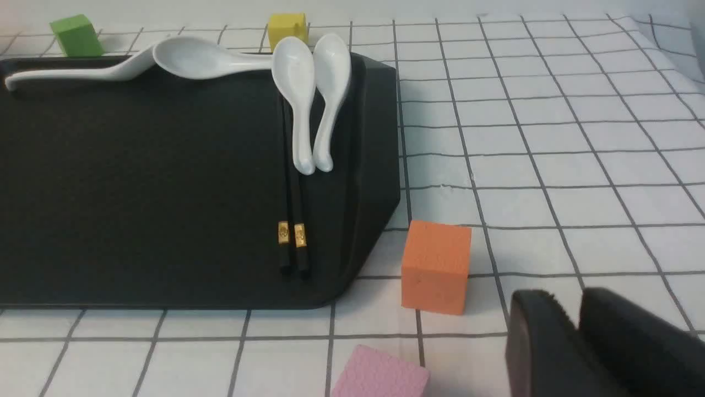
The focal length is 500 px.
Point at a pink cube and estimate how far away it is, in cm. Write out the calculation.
Position in the image: (380, 374)
Endpoints: (342, 371), (429, 371)
Apparent size = 429 - 342 = 87 px
Physical size ≈ 3.8 cm
Depth = focal length * physical size / apparent size = 500 * 3.8 / 87 = 21.8 cm
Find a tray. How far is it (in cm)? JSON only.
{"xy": [137, 193], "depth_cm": 36.9}
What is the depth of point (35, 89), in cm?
49.1
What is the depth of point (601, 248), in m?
0.313
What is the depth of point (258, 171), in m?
0.382
